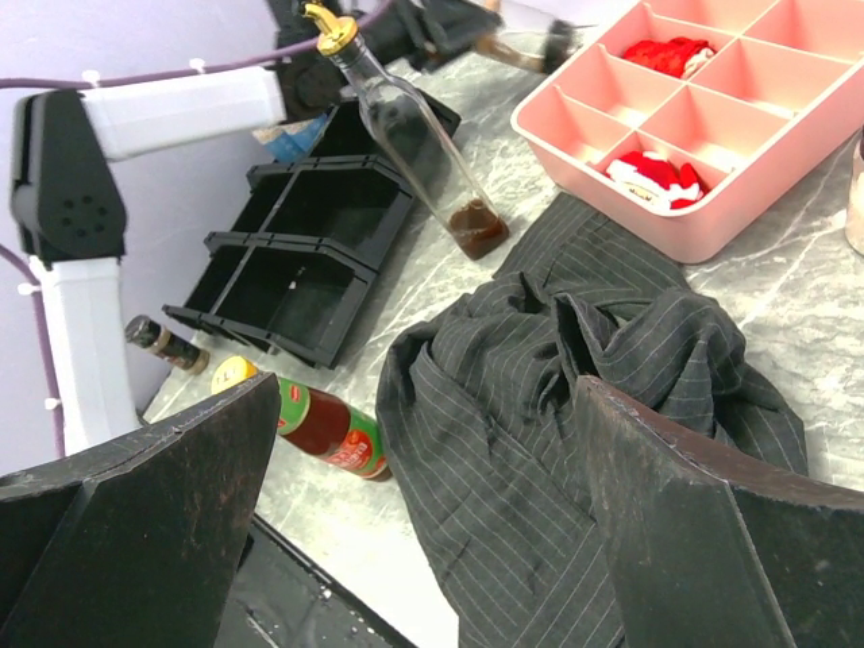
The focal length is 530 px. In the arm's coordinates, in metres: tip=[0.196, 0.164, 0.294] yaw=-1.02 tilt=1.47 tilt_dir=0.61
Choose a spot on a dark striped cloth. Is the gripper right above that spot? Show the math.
Dark striped cloth: at (478, 419)
Spot straight below the gripper: (655, 552)
Offset right in the picture ≈ -0.109 m
Offset up in the picture ≈ 0.104 m
Picture right, in the arm's axes = (cos(yaw), sin(yaw)) = (cos(-1.02), sin(-1.02)) = (0.523, -0.852)
Picture up, in the arm's axes = (-sin(yaw), cos(yaw)) = (0.852, 0.523)
Move = offset right × picture right + offset up × picture up = -0.109 × (0.523, -0.852) + 0.104 × (0.852, 0.523) = (0.032, 0.147) m
Goal = tip + move = (0.196, 0.164) + (0.032, 0.147) = (0.228, 0.311) m
Distance to move = √(0.032² + 0.147²) = 0.150 m
Lined up (within 0.02 m)? 0.150 ≥ 0.02, so no
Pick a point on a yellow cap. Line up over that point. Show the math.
Yellow cap: at (232, 365)
Spot straight below the gripper: (655, 552)
Offset right in the picture ≈ -0.226 m
Offset up in the picture ≈ 0.114 m
Picture right, in the arm's axes = (cos(yaw), sin(yaw)) = (cos(-1.02), sin(-1.02)) = (0.523, -0.852)
Picture up, in the arm's axes = (-sin(yaw), cos(yaw)) = (0.852, 0.523)
Move = offset right × picture right + offset up × picture up = -0.226 × (0.523, -0.852) + 0.114 × (0.852, 0.523) = (-0.021, 0.252) m
Goal = tip + move = (0.196, 0.164) + (-0.021, 0.252) = (0.175, 0.416) m
Distance to move = √((-0.021)² + 0.252²) = 0.253 m
Lined up before the move (within 0.02 m)? 0.253 ≥ 0.02, so no
